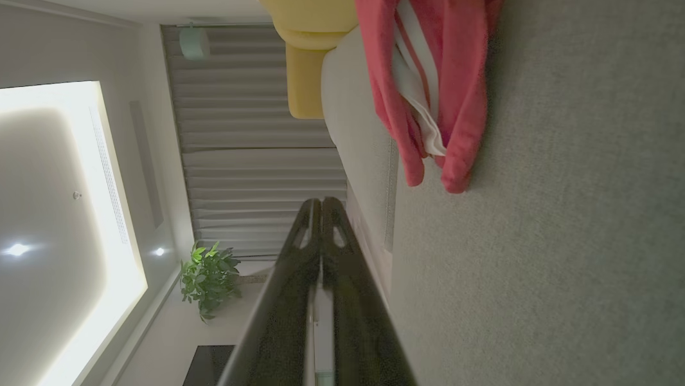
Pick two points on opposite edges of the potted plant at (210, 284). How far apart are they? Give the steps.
True size ≈ 76.5 cm
Edge pixels: (210, 249), (211, 318)
Size in pixels = sqrt((211 - 210)^2 + (318 - 249)^2) = 69 px
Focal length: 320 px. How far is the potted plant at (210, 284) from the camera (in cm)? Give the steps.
Distance from the camera = focal length * true size / size in pixels = 320 * 76.5 / 69 = 354.8 cm
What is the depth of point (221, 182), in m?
4.097
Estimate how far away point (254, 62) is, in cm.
366.8
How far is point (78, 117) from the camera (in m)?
2.476
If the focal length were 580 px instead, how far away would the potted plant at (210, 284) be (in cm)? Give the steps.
Distance from the camera = focal length * true size / size in pixels = 580 * 76.5 / 69 = 643.0 cm
